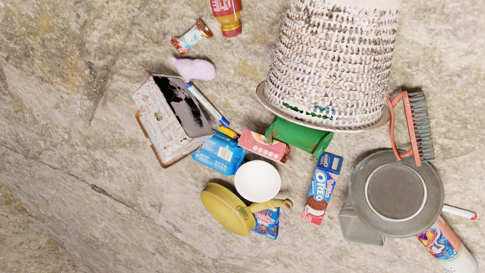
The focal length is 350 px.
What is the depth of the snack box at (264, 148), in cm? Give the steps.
Edge pixels: (237, 144), (292, 167)
Physical span across the line of sight: about 13.8 cm
Span in the image = sqrt((292 - 237)^2 + (167 - 144)^2) = 60 px
Depth = focal length * physical span / span in the image = 350 * 13.8 / 60 = 80.5 cm
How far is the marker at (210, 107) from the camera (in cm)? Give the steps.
Edge pixels: (187, 83), (228, 126)
Physical span across the line of sight: about 14.9 cm
Span in the image = sqrt((228 - 187)^2 + (126 - 83)^2) = 59 px
Depth = focal length * physical span / span in the image = 350 * 14.9 / 59 = 88.4 cm
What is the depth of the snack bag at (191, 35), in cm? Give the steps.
Edge pixels: (176, 49), (207, 26)
Physical span across the line of sight: about 8.5 cm
Span in the image = sqrt((207 - 176)^2 + (49 - 26)^2) = 39 px
Depth = focal length * physical span / span in the image = 350 * 8.5 / 39 = 76.3 cm
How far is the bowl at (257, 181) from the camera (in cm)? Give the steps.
Edge pixels: (234, 181), (280, 181)
Physical span across the line of sight: about 12.3 cm
Span in the image = 280 - 234 = 46 px
Depth = focal length * physical span / span in the image = 350 * 12.3 / 46 = 93.6 cm
